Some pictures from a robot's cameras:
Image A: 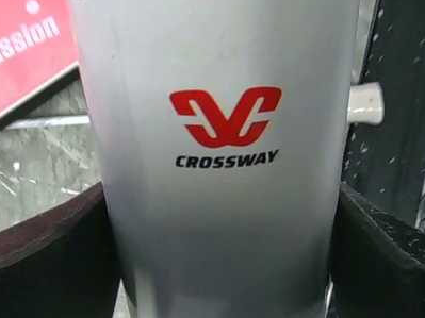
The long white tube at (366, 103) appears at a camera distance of twenty-nine centimetres.
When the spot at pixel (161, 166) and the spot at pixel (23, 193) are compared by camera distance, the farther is the spot at pixel (23, 193).
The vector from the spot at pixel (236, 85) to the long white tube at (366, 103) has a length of twenty-four centimetres.
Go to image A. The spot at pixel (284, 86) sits eight centimetres from the camera.
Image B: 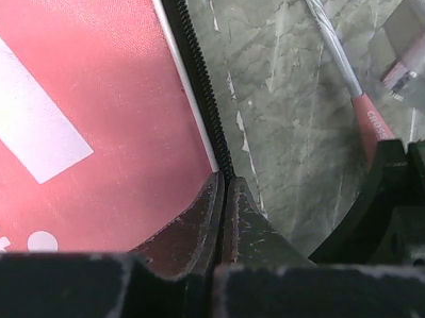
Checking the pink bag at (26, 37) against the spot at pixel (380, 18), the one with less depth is the pink bag at (26, 37).
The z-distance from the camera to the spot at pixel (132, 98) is twenty centimetres.
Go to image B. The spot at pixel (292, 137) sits twenty-four centimetres from the camera.
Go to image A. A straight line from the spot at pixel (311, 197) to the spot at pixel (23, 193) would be thirty-one centimetres long.
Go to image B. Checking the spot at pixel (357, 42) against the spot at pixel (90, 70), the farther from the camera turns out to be the spot at pixel (357, 42).
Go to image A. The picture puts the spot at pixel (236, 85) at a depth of eight centimetres.
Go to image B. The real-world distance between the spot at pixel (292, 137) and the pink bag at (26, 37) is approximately fourteen centimetres.
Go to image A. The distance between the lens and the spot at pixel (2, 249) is eight centimetres.
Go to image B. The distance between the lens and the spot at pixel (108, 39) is nineteen centimetres.
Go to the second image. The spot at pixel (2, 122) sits twenty centimetres from the camera.
